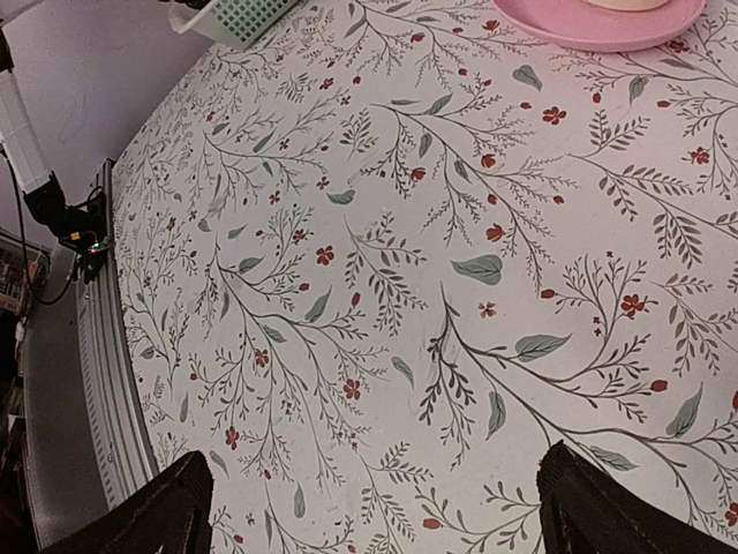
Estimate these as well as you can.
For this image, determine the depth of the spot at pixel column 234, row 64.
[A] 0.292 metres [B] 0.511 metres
B
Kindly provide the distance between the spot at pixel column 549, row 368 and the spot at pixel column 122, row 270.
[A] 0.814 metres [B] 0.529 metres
B
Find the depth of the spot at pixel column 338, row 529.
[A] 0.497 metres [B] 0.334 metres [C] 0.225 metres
C
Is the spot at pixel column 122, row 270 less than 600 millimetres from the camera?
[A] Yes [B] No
A
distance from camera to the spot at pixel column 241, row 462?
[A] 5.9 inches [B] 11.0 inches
B
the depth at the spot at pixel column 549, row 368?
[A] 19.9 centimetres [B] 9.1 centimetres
A
